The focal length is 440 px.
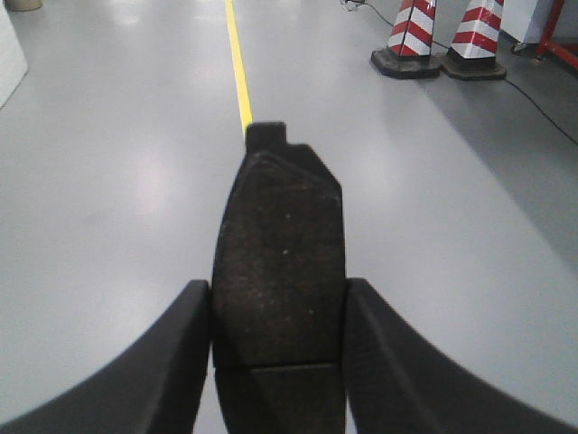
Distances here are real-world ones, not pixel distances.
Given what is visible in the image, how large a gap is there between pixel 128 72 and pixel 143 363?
8.779 ft

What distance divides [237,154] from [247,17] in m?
1.81

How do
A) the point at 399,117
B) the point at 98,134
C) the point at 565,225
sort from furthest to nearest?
the point at 399,117 → the point at 98,134 → the point at 565,225

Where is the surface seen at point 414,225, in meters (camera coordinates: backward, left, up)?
(-1.608, -0.487, -0.100)

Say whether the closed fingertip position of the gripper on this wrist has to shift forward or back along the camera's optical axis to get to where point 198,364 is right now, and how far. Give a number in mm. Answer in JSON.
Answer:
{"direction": "back", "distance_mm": 22}

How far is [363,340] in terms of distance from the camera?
0.326 ft

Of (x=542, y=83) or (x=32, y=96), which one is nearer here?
(x=32, y=96)

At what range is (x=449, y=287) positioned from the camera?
1398mm

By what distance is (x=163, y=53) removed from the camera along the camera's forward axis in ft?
8.98

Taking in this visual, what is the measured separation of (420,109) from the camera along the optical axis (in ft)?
7.47

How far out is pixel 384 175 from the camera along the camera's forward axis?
1832mm

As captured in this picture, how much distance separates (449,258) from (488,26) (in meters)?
1.65

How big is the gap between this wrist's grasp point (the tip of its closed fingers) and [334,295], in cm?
3.1

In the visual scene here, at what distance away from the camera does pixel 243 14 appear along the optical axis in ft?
11.01

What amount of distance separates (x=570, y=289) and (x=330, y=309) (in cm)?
156.9

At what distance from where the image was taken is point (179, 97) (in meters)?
2.31

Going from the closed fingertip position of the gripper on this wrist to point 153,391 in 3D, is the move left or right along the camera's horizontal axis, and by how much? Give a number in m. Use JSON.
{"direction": "left", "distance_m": 0.020}

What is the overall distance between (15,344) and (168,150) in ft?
3.17

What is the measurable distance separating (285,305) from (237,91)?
2.30 m

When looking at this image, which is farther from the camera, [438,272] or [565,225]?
[565,225]

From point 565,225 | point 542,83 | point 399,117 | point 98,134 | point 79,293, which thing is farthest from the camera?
point 542,83

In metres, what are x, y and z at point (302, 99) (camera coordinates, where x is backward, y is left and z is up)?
(-2.336, -0.123, 0.518)

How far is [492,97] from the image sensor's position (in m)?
2.42

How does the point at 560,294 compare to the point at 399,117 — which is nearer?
the point at 560,294

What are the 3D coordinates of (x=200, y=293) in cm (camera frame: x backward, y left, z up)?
(-10.7, 1.9, -2.3)

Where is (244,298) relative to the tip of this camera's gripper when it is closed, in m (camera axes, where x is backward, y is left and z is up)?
(-0.046, 0.013, -0.007)

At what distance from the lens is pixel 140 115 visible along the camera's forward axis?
215.7 cm
